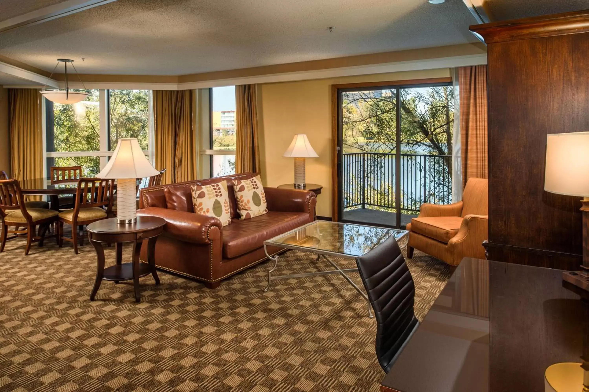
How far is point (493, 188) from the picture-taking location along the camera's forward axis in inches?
99.2

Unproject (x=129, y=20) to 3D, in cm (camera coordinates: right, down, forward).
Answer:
(-157, -167, 405)

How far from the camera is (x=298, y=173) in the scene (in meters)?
5.96

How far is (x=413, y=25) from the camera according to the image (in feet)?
13.9

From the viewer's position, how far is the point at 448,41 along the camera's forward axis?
4.92 m

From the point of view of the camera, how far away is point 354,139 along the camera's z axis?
243 inches

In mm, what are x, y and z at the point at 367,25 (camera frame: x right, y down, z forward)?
(731, -1697, 4242)

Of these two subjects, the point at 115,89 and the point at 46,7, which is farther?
the point at 115,89

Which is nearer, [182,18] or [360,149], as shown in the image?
[182,18]

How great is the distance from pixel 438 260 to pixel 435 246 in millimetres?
490

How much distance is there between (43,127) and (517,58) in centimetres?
762

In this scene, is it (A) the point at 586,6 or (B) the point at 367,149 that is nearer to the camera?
(A) the point at 586,6

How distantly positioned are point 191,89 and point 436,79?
4.21 m

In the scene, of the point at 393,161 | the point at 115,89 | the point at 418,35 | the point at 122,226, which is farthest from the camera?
the point at 115,89

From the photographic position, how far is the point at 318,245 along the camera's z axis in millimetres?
3340

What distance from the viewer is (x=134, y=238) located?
3285mm

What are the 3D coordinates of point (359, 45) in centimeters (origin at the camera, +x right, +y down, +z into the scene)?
(79, -182, 515)

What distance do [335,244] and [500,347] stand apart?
2221 millimetres

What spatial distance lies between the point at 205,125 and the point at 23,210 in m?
3.73

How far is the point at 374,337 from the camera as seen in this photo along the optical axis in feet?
9.00

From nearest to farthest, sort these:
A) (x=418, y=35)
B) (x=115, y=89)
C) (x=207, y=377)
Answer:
(x=207, y=377) → (x=418, y=35) → (x=115, y=89)

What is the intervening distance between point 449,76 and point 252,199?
114 inches

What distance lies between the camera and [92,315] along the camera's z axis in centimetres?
308
